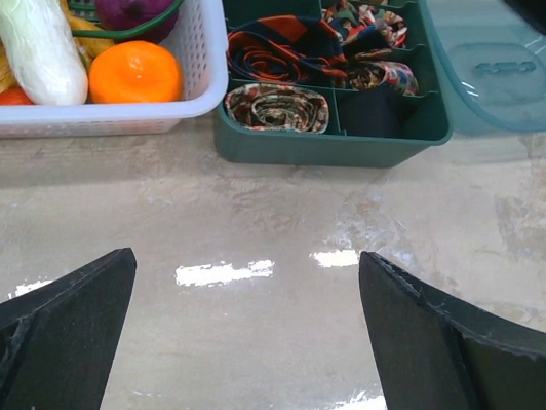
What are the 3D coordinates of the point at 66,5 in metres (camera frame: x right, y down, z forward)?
(-0.197, -0.189, 0.369)

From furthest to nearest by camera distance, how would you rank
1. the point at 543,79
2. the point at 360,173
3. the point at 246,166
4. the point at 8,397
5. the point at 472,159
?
1. the point at 543,79
2. the point at 472,159
3. the point at 360,173
4. the point at 246,166
5. the point at 8,397

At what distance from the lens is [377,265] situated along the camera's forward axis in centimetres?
12.7

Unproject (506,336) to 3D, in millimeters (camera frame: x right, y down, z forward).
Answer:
(43, 24, 74)

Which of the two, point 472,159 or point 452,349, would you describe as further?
point 472,159

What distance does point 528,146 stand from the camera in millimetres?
534

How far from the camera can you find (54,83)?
0.307 m

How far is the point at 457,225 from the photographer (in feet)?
1.521

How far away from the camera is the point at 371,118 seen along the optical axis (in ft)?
1.288

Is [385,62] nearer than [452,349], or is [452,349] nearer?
[452,349]

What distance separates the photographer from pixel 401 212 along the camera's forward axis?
0.449m

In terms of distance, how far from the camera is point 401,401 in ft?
0.342

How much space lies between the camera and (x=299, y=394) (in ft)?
1.185

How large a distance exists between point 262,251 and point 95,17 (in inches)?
11.61

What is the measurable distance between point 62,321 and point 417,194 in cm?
42.7

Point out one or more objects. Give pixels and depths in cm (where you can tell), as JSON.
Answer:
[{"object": "brown coil", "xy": [276, 109], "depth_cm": 39.1}, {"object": "striped tie", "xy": [281, 46]}]

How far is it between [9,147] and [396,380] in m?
0.381

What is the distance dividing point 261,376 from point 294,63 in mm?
292
